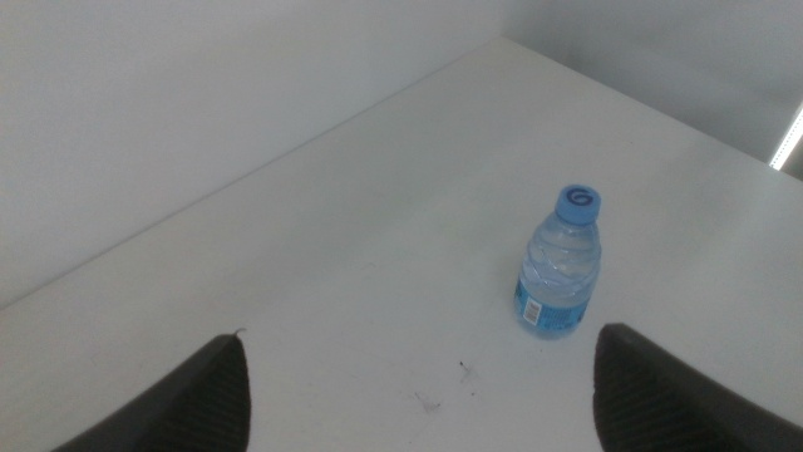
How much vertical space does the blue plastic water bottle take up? Approximately 169 millimeters.
